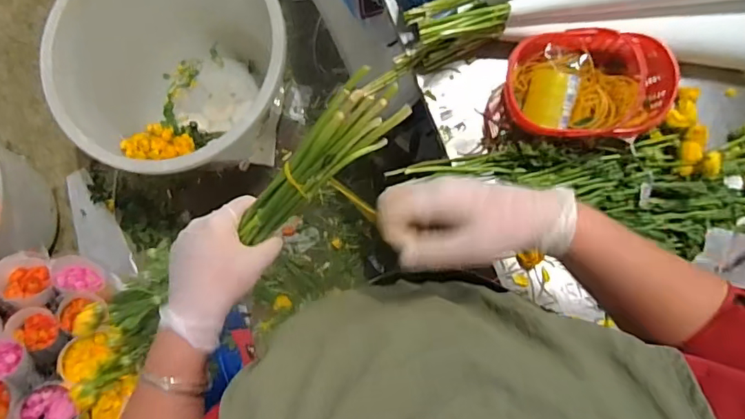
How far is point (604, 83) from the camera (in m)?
0.640
